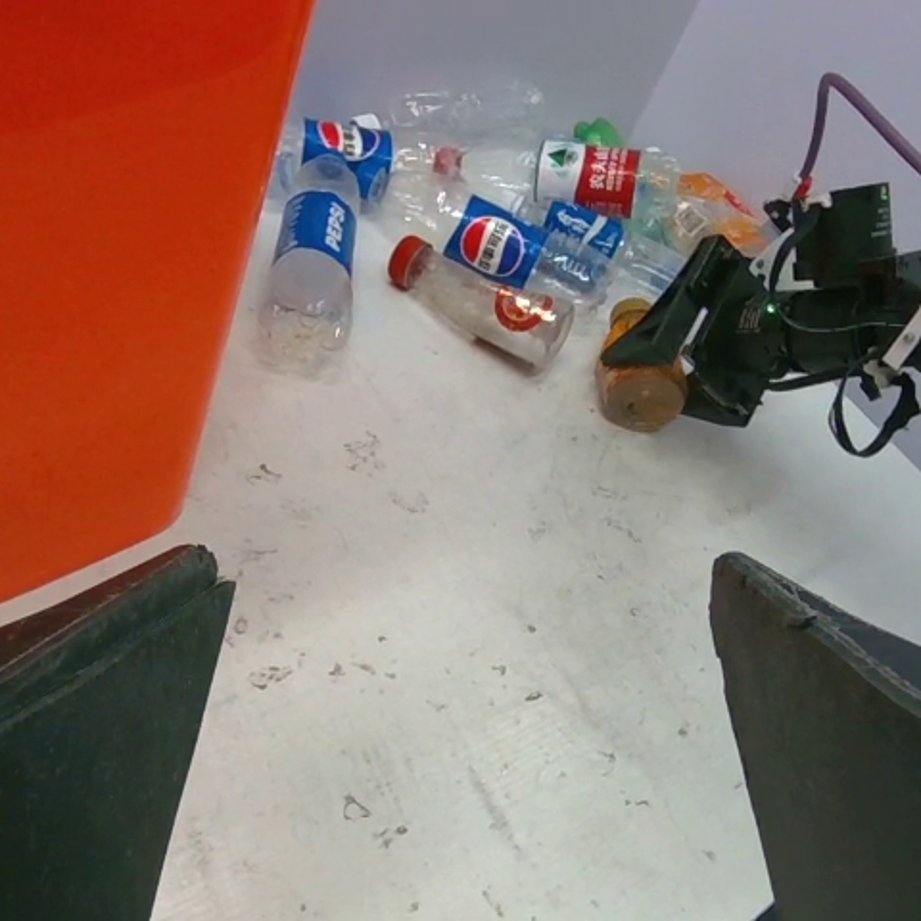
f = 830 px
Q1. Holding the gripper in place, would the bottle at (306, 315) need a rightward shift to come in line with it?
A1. yes

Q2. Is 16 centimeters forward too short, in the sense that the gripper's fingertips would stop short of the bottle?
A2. yes

